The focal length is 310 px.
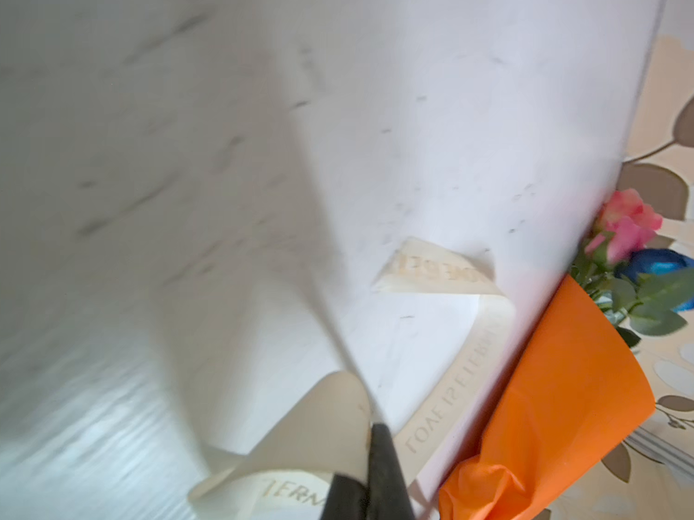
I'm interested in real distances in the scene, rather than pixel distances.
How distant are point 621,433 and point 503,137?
0.274 m

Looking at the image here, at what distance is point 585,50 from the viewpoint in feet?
0.643

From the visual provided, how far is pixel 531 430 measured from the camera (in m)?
0.294

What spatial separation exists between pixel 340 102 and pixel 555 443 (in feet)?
1.111

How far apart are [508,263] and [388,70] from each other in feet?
0.596

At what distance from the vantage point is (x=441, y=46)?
0.384 ft

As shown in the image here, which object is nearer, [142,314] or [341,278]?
[142,314]

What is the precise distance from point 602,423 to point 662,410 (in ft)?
2.033

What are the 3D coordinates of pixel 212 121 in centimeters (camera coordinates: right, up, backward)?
(-3.4, 3.3, -8.2)

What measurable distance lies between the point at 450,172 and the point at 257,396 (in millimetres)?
126

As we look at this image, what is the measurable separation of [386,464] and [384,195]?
0.292 feet

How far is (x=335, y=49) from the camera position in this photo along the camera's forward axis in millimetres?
95

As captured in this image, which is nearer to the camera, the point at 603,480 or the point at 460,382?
the point at 460,382

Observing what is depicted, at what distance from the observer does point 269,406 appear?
12.9 cm

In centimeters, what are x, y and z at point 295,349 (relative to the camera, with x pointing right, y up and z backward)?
(-2.1, -3.4, -12.8)

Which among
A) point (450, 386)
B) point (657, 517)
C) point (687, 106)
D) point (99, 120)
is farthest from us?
point (657, 517)

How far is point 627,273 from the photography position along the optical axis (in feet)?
1.009

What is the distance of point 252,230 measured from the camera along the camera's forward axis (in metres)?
0.098

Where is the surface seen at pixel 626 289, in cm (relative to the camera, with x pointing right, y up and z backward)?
(29.3, -2.9, -30.2)

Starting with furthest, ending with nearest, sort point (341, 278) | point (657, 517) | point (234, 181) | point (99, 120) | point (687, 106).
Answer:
point (657, 517) → point (687, 106) → point (341, 278) → point (234, 181) → point (99, 120)

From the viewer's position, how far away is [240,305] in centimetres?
10.5

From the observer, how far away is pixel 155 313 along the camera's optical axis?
8.9cm
